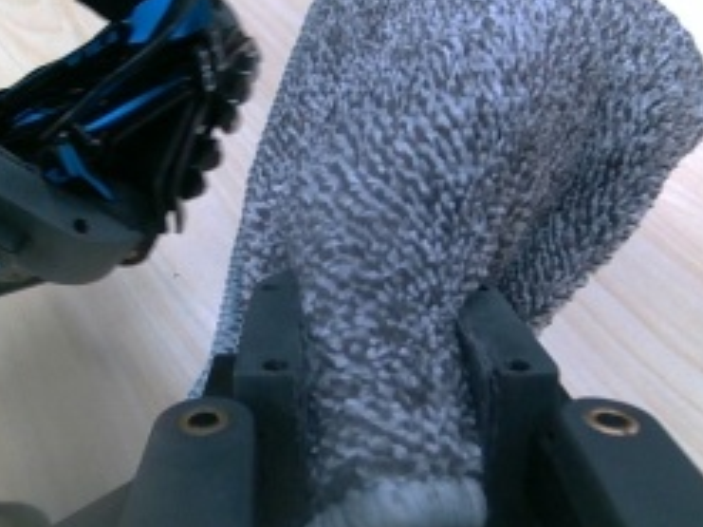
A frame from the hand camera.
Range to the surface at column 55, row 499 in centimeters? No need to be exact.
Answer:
Estimated at 21 cm.
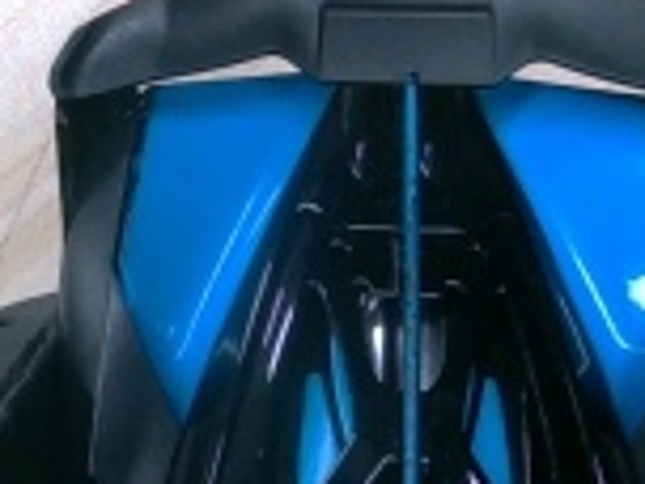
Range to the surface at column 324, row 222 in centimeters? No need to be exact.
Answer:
Estimated at 8 cm.
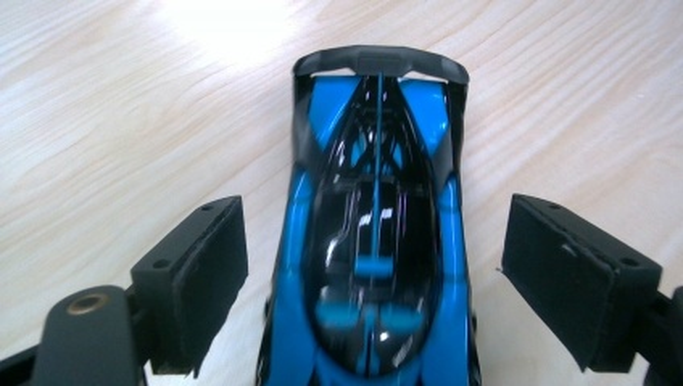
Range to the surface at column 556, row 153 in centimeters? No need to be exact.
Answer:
Estimated at 16 cm.
